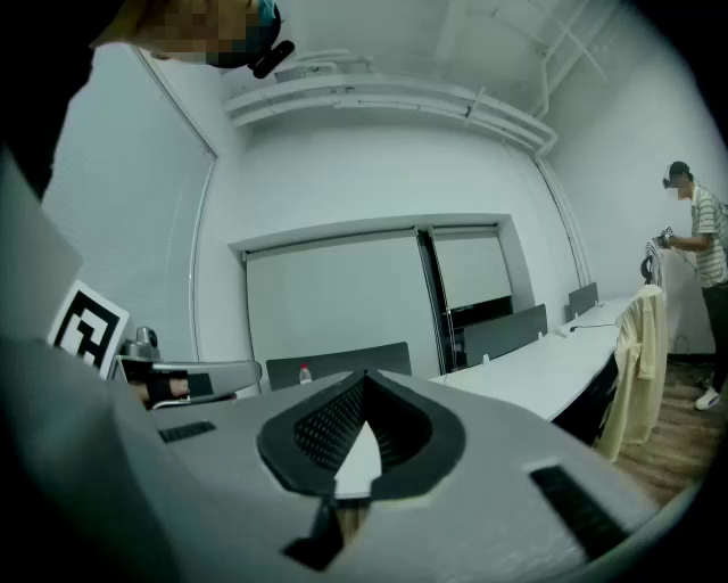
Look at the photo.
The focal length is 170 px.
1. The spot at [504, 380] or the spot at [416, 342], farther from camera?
spot at [416, 342]
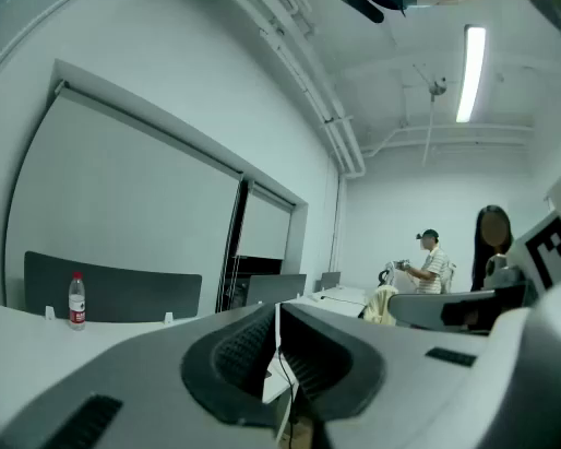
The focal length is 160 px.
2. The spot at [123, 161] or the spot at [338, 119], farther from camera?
spot at [338, 119]
